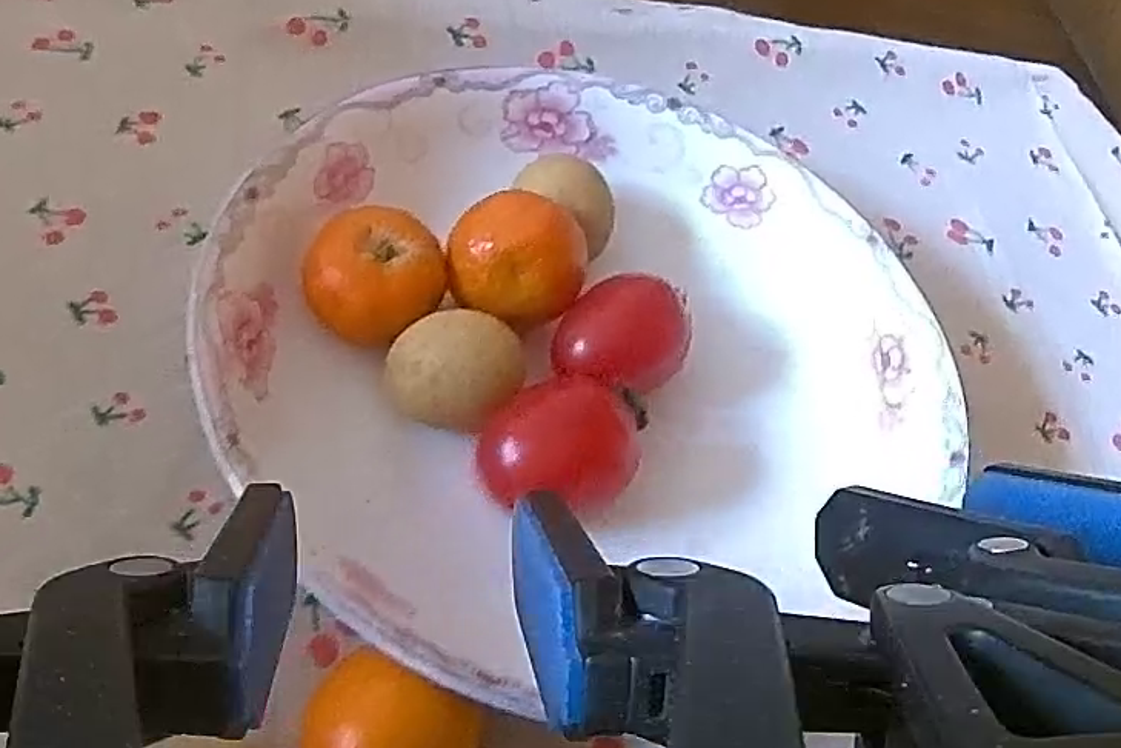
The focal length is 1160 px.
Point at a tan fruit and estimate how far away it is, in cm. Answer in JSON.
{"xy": [454, 367], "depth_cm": 25.2}
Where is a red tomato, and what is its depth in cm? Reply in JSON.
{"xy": [565, 436], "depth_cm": 24.1}
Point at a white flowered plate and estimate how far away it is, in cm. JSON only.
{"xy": [820, 380], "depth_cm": 28.5}
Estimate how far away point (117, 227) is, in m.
0.296
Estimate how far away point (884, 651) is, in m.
0.090
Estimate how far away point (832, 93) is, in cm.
38.5
